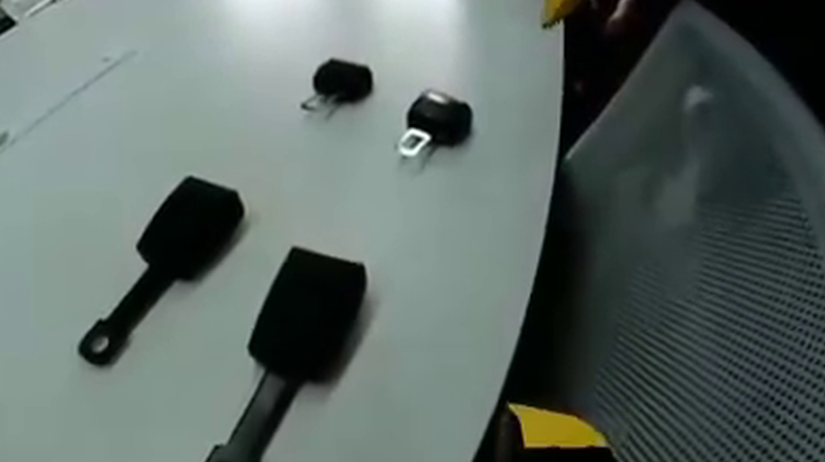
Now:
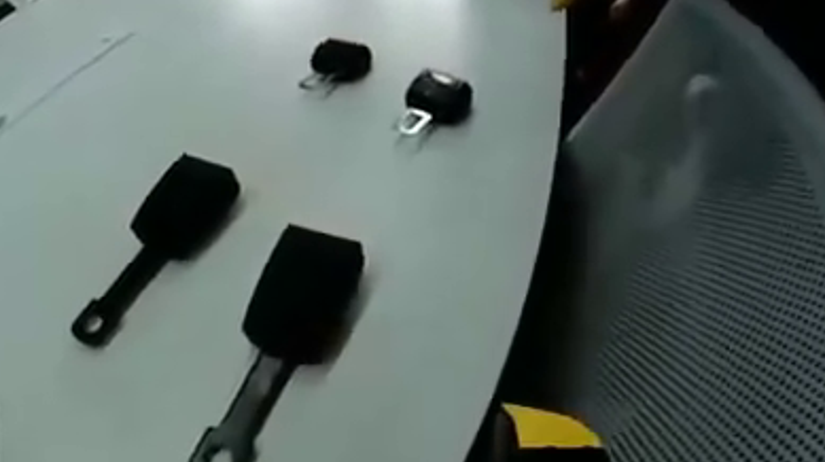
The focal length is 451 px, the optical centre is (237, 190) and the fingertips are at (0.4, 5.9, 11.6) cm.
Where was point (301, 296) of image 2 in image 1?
[305, 318]
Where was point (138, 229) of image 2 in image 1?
[144, 250]
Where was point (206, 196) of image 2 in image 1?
[211, 217]
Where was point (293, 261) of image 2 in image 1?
[297, 283]
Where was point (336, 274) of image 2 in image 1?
[339, 296]
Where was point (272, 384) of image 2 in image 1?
[277, 403]
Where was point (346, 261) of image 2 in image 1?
[350, 283]
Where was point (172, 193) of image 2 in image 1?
[177, 215]
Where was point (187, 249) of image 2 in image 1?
[193, 269]
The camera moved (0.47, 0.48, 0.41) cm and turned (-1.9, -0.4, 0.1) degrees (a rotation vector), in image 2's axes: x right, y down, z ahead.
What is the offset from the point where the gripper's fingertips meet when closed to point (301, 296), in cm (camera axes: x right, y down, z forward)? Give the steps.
Match in image 1: (305, 318)
Lens distortion: small
With the camera's turn undone = (305, 318) rotated by (1.9, 0.4, -0.1) degrees = (308, 302)
Shift in x = 308 - 301 = 7 px, too small to triangulate
Depth: about 23.3 cm
Right of the camera: about 3.3 cm
Down from the camera: about 5.7 cm
From the fingertips = (right, down, depth) - fingertips = (3.3, 5.7, 23.3) - (0.4, 5.9, 11.6) = (2.9, -0.2, 11.7) cm
Between the fingers? no
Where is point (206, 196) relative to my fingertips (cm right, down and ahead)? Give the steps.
Match in image 1: (211, 217)
Lens distortion: small
With the camera's turn undone = (211, 217) rotated by (1.9, 0.4, -0.1) degrees = (214, 202)
Shift in x = 214 - 206 = 8 px, too small to triangulate
Depth: about 30.3 cm
Right of the camera = (x - centre x) * depth / focal length = (206 - 237) * 30.3 / 451 = -2.1 cm
Down from the camera = (y - centre y) * depth / focal length = (196 - 190) * 30.3 / 451 = 0.4 cm
From the fingertips = (right, down, depth) - fingertips = (-2.1, 0.4, 30.3) - (0.4, 5.9, 11.6) = (-2.5, -5.5, 18.7) cm
Between the fingers? no
